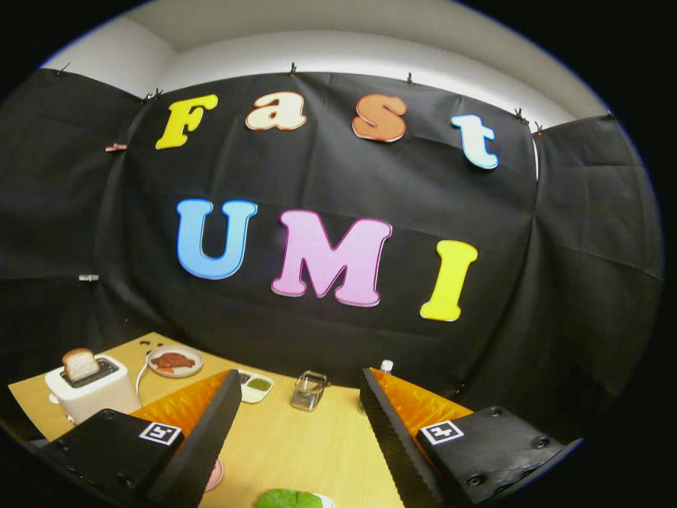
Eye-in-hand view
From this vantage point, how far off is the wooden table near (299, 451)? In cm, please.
38.0 cm.
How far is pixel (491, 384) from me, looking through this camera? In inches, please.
27.2 in.
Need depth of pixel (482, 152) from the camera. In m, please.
0.729 m.
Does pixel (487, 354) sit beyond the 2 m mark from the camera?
No.
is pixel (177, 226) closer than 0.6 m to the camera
No.
